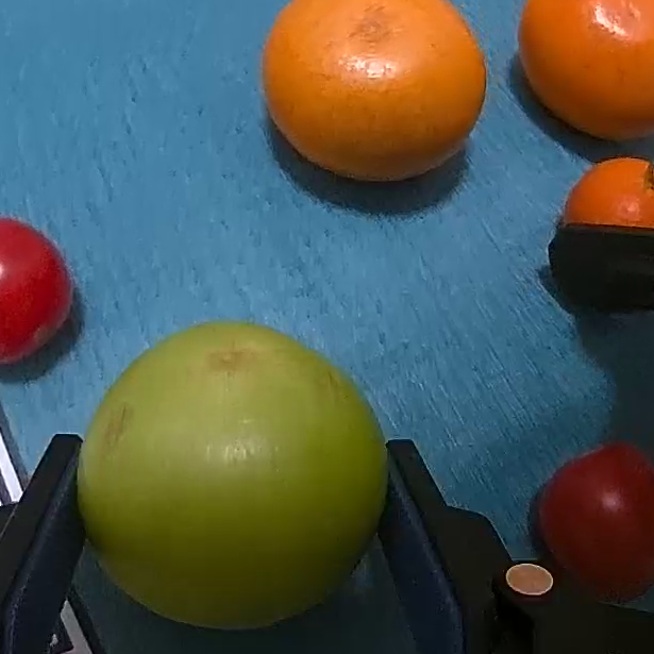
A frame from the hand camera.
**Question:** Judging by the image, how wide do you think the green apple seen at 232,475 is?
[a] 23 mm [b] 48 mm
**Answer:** b

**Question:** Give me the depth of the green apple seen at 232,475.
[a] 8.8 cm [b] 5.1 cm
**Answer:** a

